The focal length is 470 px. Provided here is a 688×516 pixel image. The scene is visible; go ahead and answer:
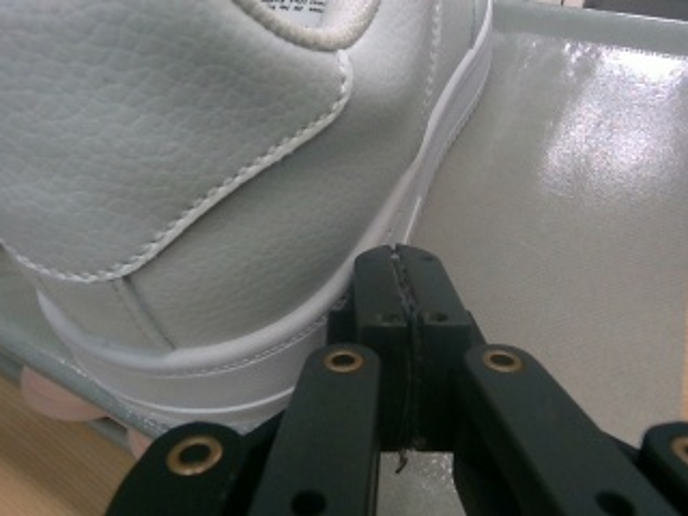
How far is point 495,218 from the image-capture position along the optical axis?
0.164 metres

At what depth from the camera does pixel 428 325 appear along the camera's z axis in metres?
0.076

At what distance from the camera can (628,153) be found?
17.3 centimetres

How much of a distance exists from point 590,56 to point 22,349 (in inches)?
10.00

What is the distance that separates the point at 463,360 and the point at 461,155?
0.130 m

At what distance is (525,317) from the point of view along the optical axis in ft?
0.416

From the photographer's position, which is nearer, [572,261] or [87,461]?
[572,261]

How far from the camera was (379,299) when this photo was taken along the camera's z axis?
8.4 cm

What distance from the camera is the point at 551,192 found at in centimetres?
16.7

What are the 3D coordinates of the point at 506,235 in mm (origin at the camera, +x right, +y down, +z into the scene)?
(56, -8, 159)

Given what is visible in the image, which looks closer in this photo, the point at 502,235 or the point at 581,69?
the point at 502,235

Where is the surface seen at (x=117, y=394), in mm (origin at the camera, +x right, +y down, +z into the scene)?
(-48, 29, 100)

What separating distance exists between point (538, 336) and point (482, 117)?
112 millimetres

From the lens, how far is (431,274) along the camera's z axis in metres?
0.093

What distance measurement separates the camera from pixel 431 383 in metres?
0.077

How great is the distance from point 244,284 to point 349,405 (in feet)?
0.100

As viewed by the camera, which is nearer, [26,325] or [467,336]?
[467,336]
